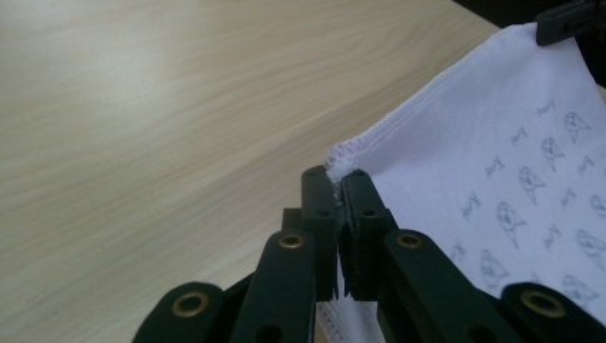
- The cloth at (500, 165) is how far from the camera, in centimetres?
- 22.4 cm.
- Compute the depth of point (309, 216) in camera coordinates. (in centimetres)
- 8.1 cm.
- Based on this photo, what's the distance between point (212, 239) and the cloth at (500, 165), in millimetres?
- 206 mm.
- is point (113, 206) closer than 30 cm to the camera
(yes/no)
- Yes.
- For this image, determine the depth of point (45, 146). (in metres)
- 0.167 m.
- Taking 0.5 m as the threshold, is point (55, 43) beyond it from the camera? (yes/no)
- No.
